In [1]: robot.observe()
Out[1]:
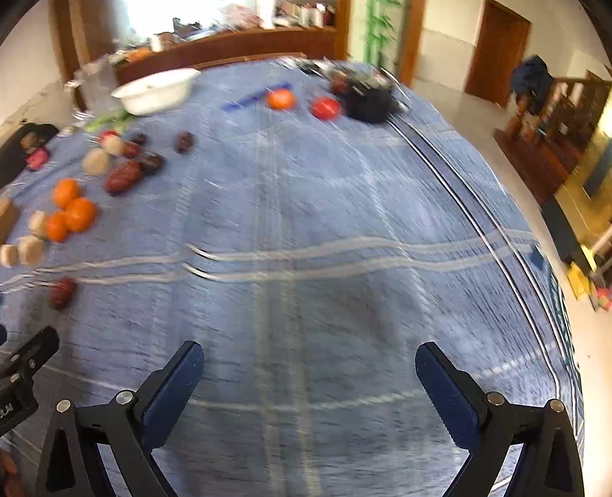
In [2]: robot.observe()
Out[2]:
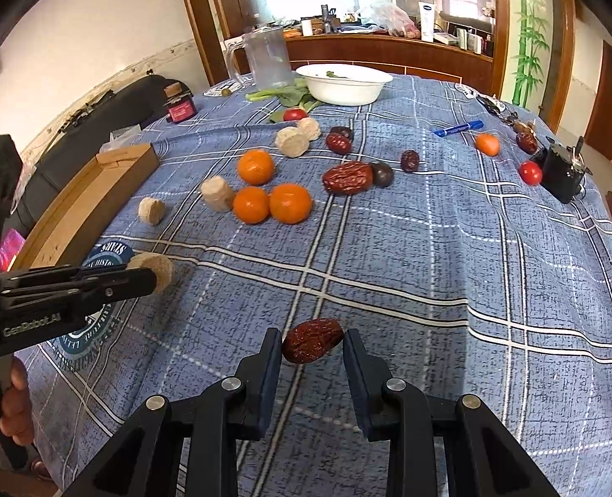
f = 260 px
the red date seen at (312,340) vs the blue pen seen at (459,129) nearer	The red date.
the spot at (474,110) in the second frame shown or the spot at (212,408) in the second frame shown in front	The spot at (212,408) in the second frame shown.
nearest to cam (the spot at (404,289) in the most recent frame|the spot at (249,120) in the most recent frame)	The spot at (404,289) in the most recent frame.
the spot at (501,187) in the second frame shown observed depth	20 cm.
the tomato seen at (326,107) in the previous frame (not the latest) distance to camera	25 cm.
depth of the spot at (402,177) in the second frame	23 cm.
